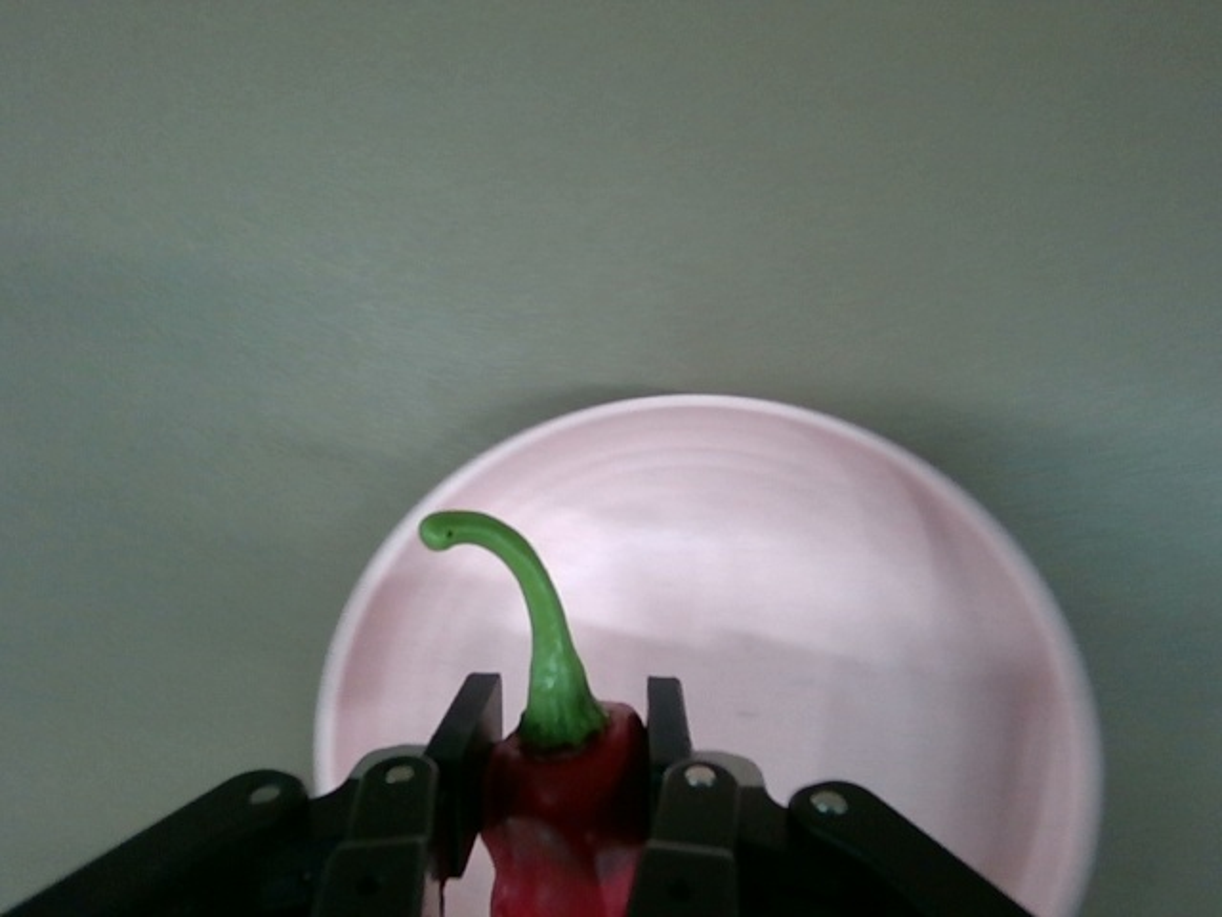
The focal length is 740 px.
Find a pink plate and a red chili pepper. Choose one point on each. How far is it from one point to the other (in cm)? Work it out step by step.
Pink plate: pixel (854, 629), depth ≈ 20.2 cm
Red chili pepper: pixel (566, 784), depth ≈ 12.4 cm
Gap in the image plane ≈ 7.4 cm
Depth gap = 20.2 - 12.4 = 7.8 cm
Total distance = sqrt(gap in the image plane^2 + depth gap^2) = sqrt(7.4^2 + 7.8^2) = 10.8 cm
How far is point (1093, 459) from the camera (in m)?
0.203
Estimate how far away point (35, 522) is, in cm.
22.8
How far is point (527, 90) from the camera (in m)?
0.209
